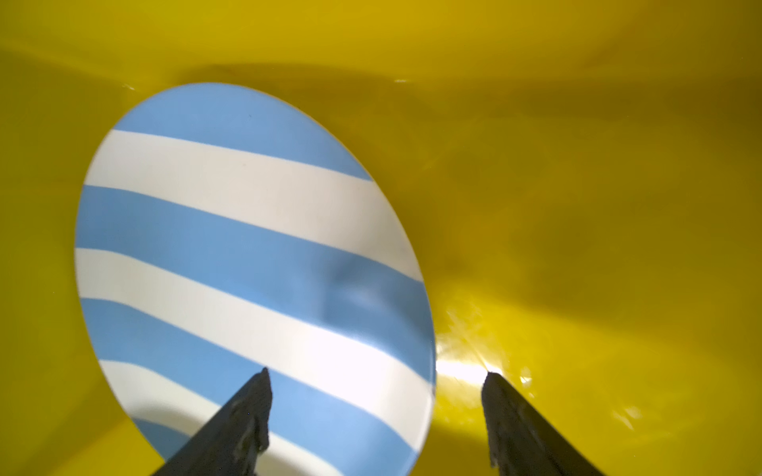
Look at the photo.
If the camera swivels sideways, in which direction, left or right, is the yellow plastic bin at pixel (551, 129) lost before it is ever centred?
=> Left
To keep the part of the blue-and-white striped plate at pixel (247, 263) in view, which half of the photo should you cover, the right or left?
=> Right
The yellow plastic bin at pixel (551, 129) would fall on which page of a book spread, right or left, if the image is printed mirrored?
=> Left
